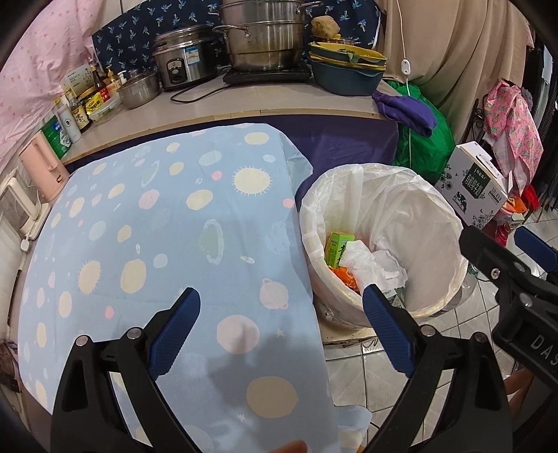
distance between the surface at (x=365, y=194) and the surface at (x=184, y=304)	34.1 cm.
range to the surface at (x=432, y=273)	28.4 cm.
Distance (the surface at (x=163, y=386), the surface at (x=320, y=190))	32.8 cm.
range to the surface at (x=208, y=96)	54.2 cm.
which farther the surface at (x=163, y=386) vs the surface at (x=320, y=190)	The surface at (x=320, y=190).
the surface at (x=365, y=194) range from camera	35.3 cm.
